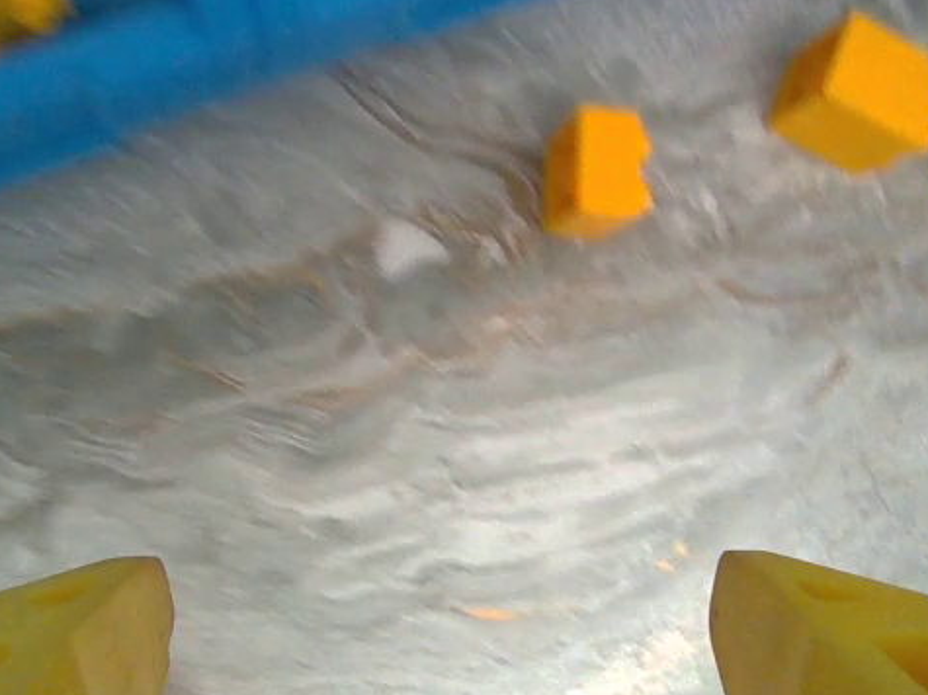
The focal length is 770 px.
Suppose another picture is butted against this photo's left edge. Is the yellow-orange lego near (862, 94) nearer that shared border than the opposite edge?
No

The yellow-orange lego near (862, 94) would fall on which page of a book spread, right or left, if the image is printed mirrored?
Left

